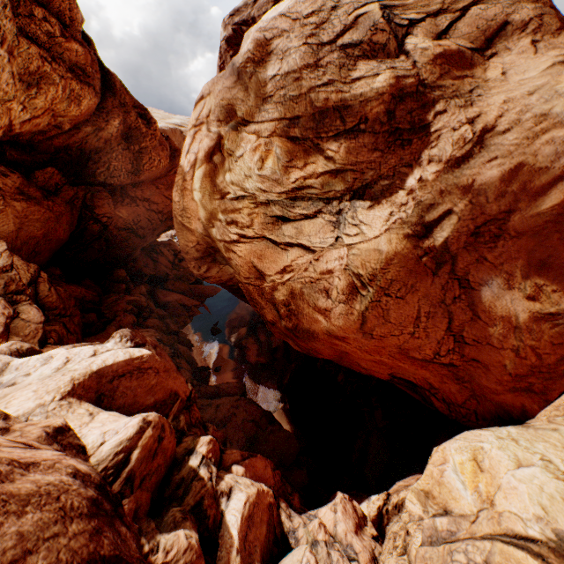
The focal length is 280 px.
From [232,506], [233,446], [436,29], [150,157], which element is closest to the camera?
[232,506]

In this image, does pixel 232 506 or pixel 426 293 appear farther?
pixel 426 293

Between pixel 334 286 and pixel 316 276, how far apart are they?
1055 millimetres

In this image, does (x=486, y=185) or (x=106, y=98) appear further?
(x=106, y=98)

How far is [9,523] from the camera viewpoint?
3.17 m

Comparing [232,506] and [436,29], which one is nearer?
[232,506]

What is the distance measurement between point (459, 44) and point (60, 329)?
31.8 metres

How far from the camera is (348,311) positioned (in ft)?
42.7

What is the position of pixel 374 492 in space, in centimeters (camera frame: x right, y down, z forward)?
(717, 1620, 2173)

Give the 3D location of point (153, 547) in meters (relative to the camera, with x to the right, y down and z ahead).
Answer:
(-3.06, 6.35, 6.74)

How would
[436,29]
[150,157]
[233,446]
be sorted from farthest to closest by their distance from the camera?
[150,157] → [233,446] → [436,29]

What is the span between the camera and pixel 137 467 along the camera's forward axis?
7.43 m

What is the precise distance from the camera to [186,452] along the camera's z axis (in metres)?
10.5

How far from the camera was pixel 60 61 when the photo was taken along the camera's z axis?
66.4ft

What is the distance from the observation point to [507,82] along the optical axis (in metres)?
12.1

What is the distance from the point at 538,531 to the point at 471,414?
767 cm

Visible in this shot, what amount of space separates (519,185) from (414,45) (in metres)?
8.21

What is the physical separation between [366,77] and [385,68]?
0.90 m

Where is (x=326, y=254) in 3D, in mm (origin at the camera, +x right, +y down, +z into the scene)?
(2153, -1343, 13641)

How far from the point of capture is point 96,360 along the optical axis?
31.5 feet

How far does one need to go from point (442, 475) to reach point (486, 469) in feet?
6.10

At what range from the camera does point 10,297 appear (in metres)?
18.2

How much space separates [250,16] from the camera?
32844 mm
